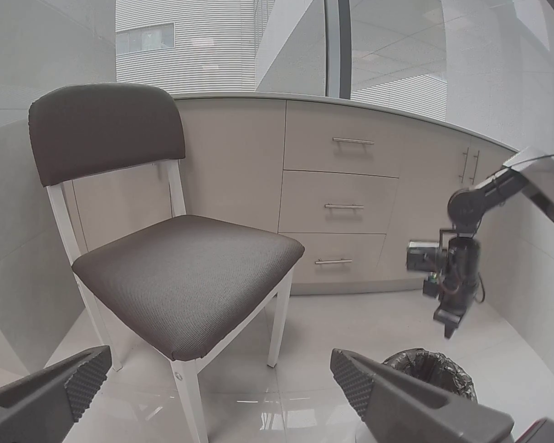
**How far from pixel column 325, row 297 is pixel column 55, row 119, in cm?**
113.3 cm.

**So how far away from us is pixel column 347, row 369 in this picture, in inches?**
3.4 in.

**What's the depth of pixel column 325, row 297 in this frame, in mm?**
1062 mm.

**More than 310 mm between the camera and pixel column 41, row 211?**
Yep.

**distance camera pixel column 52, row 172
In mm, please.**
303 mm.

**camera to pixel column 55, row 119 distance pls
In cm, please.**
29.0 cm.

